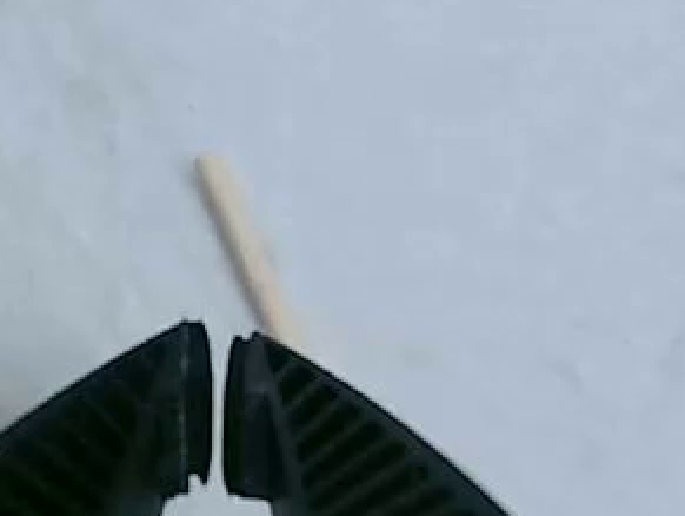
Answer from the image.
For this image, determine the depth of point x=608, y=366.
Roughly 20.3 cm.
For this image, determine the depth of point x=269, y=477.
Roughly 12.3 cm.
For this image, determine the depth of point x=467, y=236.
Roughly 20.7 cm.
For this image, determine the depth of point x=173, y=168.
Roughly 21.2 cm.
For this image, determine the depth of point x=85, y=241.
Roughly 21.2 cm.
